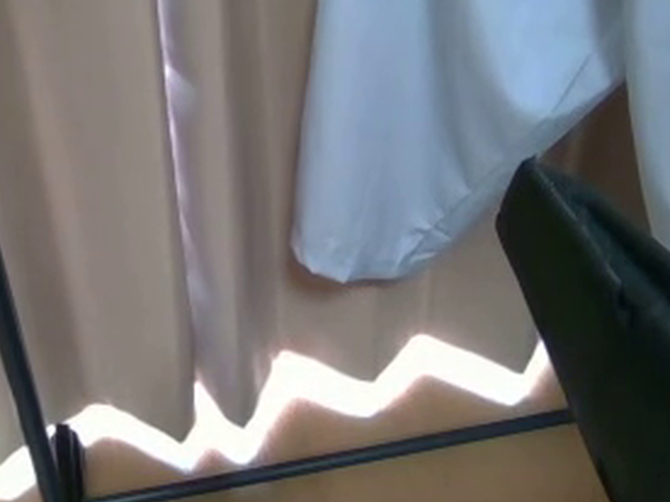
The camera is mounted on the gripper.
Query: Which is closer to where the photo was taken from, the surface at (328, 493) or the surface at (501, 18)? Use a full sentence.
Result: Of the surface at (328, 493) and the surface at (501, 18), the camera is closer to the surface at (501, 18).
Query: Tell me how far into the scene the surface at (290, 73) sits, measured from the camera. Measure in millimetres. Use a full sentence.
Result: The camera's distance to the surface at (290, 73) comes out to 717 millimeters.
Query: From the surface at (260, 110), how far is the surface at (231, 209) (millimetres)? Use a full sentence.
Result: Measured point to point, the surface at (260, 110) and the surface at (231, 209) are 100 millimeters apart.
